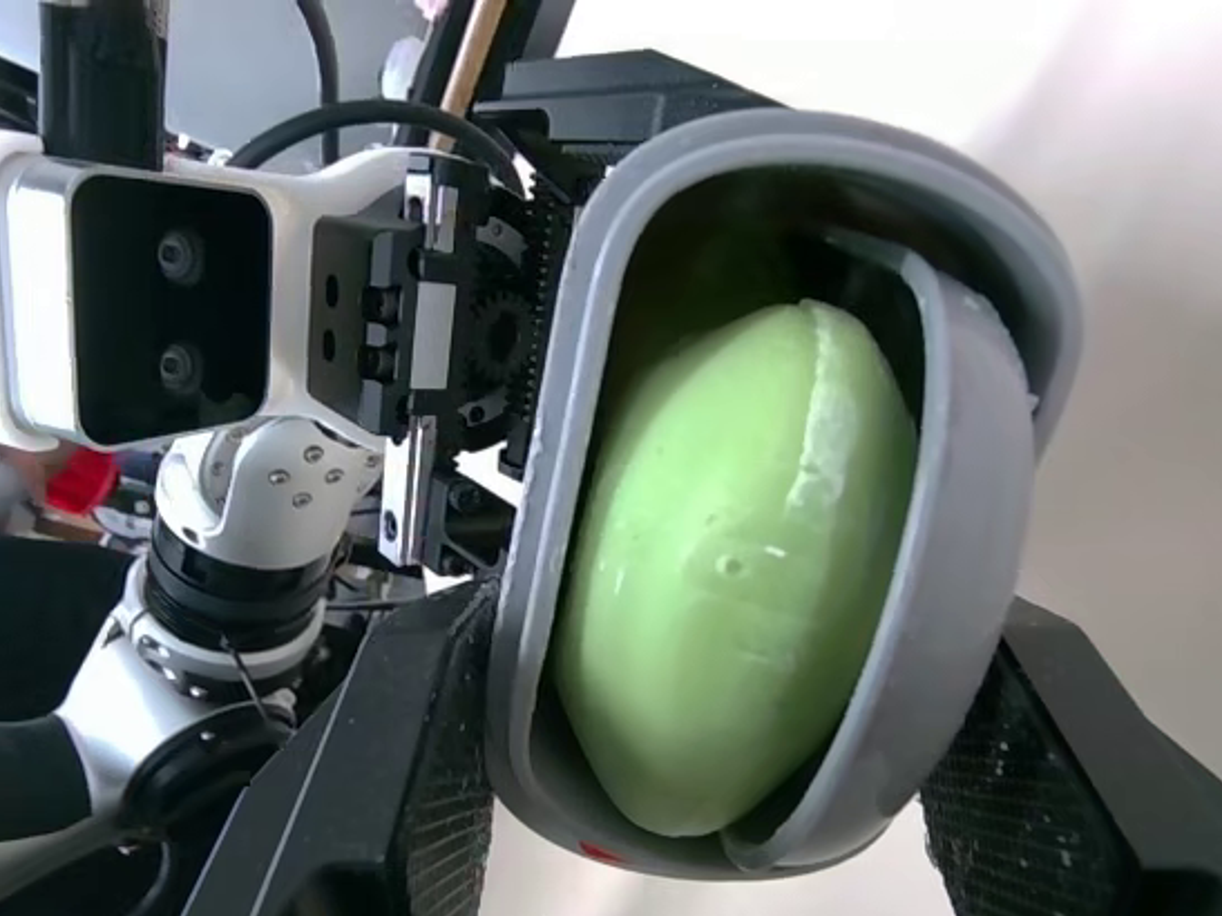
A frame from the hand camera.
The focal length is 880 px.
object length the green soap bar = 4 cm
the green soap bar - width = 2 cm
the grey lid ↔ the green soap bar distance = 2 cm
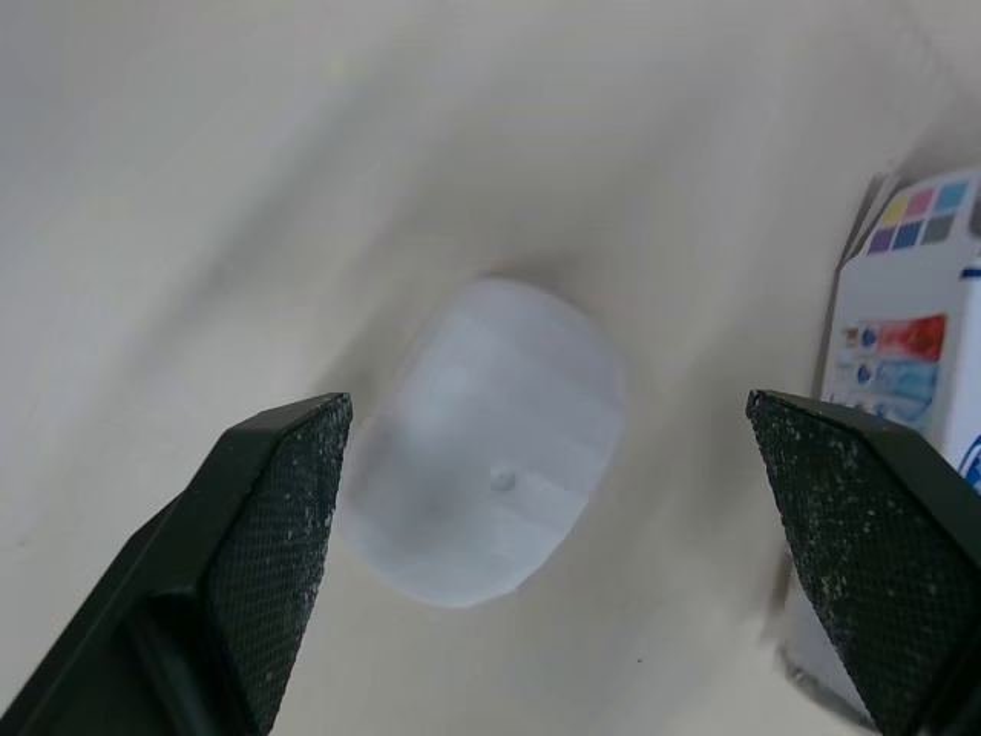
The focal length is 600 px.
object length the translucent lid = 6 cm
the translucent lid - width = 4 cm
